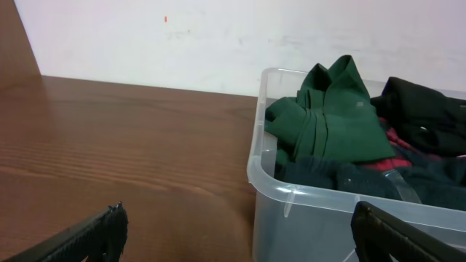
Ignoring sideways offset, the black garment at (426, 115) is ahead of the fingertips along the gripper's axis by 19 centimetres.
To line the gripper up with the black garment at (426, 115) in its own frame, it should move 23 centimetres to the right and 3 centimetres down.
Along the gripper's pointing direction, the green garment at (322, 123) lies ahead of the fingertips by 17 centimetres.
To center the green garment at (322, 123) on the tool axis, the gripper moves 10 centimetres to the right and 3 centimetres down.
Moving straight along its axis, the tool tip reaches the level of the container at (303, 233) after 6 centimetres.
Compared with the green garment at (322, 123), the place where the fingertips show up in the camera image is lower.
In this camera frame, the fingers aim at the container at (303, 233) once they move down.
